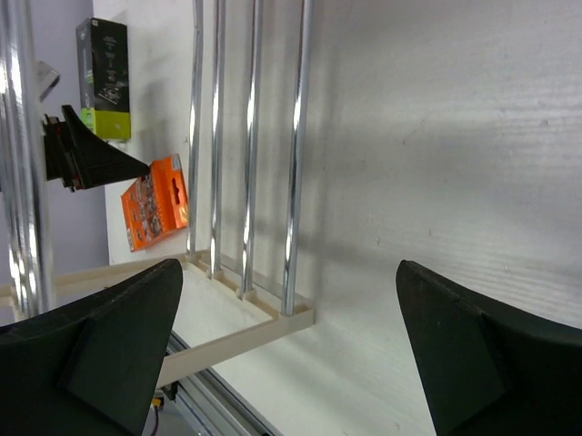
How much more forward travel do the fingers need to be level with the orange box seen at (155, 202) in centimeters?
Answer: Around 24.4 cm
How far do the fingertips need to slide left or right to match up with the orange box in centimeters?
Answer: Left by 17.8 cm
